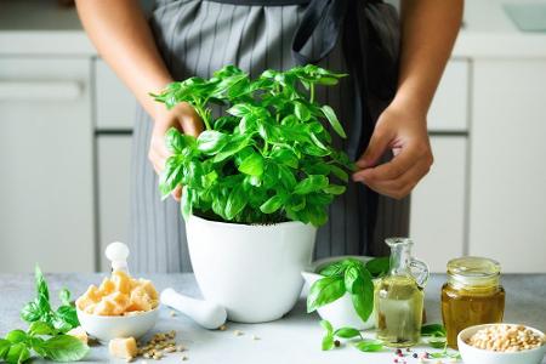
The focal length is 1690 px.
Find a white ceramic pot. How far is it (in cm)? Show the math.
Position in the image: (250, 266)
Opposite edges: (189, 255), (300, 274)
Size in pixels = √((300 − 189)² + (274 − 255)²) = 113 px
Actual size ≈ 13.6 cm
Distance from the camera = focal length × actual size / size in pixels = 1690 × 13.6 / 113 = 203.4 cm
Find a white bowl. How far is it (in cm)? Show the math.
Position in the image: (118, 324)
Opposite edges: (81, 326), (157, 320)
Size in pixels = √((157 − 81)² + (326 − 320)²) = 76 px
Actual size ≈ 8.9 cm
Distance from the camera = focal length × actual size / size in pixels = 1690 × 8.9 / 76 = 197.9 cm
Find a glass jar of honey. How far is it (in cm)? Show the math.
Position in the image: (471, 295)
Opposite edges: (454, 347), (483, 257)
Size in pixels = √((483 − 454)² + (347 − 257)²) = 95 px
Actual size ≈ 11.1 cm
Distance from the camera = focal length × actual size / size in pixels = 1690 × 11.1 / 95 = 197.5 cm
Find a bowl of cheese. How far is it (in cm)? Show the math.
Position in the image: (118, 307)
Opposite edges: (78, 316), (158, 299)
Size in pixels = √((158 − 78)² + (316 − 299)²) = 82 px
Actual size ≈ 9.7 cm
Distance from the camera = focal length × actual size / size in pixels = 1690 × 9.7 / 82 = 199.9 cm
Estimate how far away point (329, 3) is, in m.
2.33
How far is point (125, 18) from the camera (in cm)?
240.6
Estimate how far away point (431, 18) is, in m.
2.42
